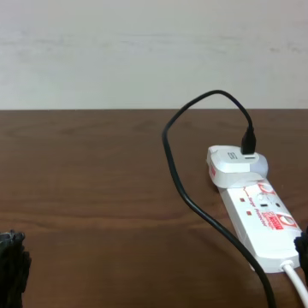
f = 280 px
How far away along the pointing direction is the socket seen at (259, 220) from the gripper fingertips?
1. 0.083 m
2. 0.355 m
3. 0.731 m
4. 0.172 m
4
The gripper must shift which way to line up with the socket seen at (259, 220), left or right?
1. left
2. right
2
